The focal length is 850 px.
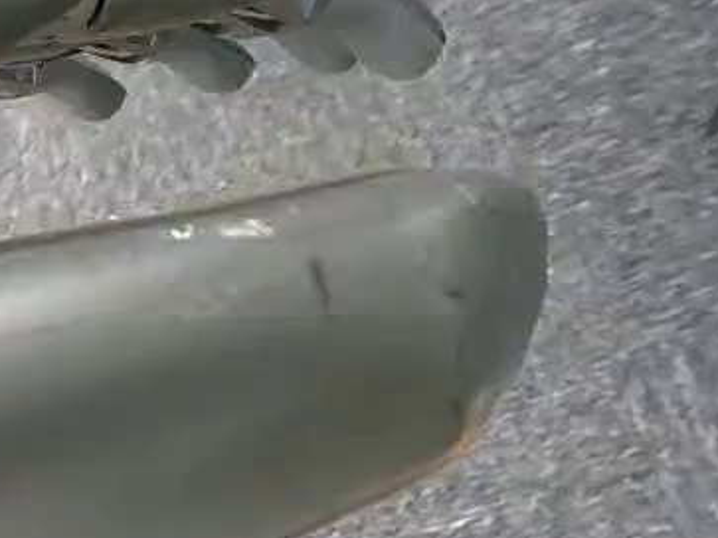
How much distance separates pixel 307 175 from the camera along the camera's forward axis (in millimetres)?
739

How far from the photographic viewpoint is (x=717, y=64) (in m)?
0.65

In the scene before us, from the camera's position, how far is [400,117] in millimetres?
721

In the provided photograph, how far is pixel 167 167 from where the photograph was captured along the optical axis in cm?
79.1

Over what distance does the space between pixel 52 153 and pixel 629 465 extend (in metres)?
0.61

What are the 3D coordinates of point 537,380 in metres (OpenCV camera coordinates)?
(0.124, 0.080, 0.639)

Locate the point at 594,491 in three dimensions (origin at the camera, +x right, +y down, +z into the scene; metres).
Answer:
(0.156, 0.152, 0.611)

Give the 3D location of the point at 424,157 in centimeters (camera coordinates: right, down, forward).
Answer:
(5.0, -9.1, 70.7)

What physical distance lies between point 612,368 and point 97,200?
48.7cm

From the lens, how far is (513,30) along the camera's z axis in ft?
2.32

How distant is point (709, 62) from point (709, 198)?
10.3cm

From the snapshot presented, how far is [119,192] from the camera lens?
0.80 metres

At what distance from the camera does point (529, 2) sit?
70.9 centimetres

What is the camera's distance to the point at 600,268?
64.3 cm

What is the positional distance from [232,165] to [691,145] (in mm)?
370

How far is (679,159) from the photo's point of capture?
643 mm

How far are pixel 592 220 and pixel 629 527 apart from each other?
0.21 metres
